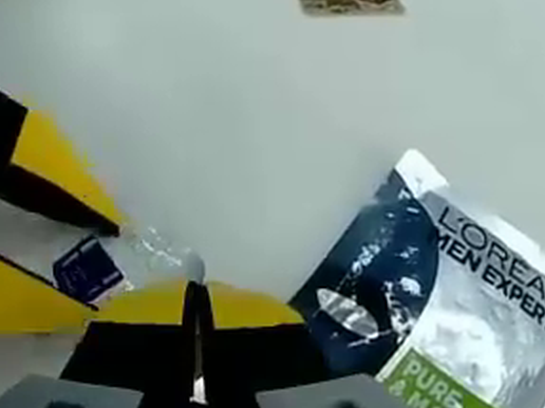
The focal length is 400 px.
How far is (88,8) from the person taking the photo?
8.52 inches

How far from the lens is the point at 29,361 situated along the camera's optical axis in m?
0.115

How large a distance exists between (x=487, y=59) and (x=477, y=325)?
14.9cm

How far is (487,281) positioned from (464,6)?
0.186m

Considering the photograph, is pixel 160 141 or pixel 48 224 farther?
pixel 160 141

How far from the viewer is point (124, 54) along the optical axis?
193 mm

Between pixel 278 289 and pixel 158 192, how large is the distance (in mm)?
60

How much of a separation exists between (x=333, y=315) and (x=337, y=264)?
18 millimetres

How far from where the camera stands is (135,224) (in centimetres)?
14.4

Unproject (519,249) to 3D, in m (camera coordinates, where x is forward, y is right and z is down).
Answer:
(0.138, 0.098, 0.024)

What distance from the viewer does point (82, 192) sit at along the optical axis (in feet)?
0.377

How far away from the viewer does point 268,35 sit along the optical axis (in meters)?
0.201

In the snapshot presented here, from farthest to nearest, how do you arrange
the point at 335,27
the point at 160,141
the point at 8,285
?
1. the point at 335,27
2. the point at 160,141
3. the point at 8,285

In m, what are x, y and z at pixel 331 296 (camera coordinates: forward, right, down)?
(0.129, 0.020, 0.031)

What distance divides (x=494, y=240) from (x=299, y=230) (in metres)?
0.078

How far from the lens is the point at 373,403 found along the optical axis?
6.3cm

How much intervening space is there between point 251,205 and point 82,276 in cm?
6.7

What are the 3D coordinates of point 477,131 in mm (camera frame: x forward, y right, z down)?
(169, 97, -28)

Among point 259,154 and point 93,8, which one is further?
point 93,8

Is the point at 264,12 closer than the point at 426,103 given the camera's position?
No

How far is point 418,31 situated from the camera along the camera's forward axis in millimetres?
206

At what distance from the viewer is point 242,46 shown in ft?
0.645

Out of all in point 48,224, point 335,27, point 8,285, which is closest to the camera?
point 8,285
